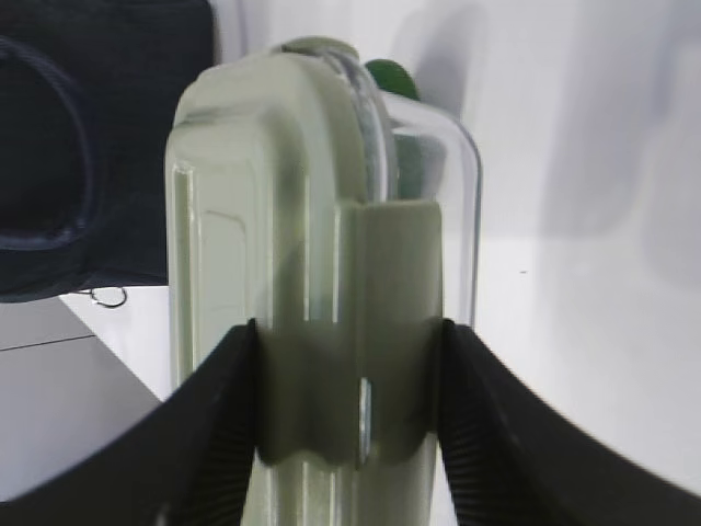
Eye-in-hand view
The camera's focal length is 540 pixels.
1. Estimate the true distance between the lunch box near (x=319, y=253) and point (x=225, y=433). Report lengths in centimeters.
3.3 cm
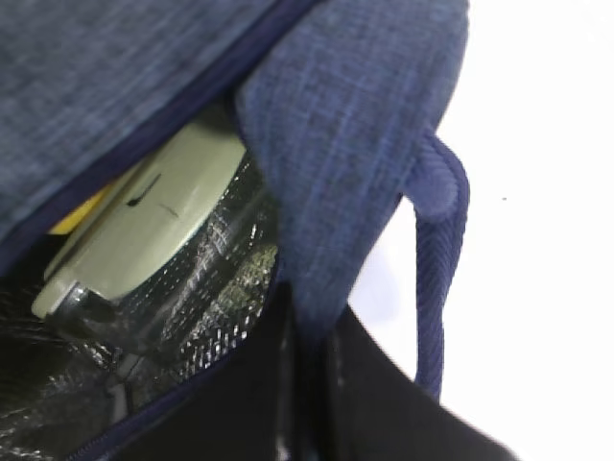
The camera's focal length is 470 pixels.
2. Estimate the true distance between point (x=595, y=376) and point (x=200, y=416).
(1) 45.0 cm
(2) 29.8 cm
1
